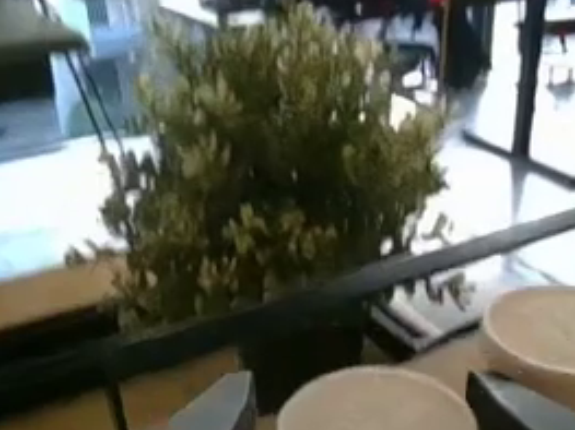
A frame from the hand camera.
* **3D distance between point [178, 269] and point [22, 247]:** 241.7 centimeters
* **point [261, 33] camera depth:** 32.7 centimeters
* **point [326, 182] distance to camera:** 30.3 centimeters
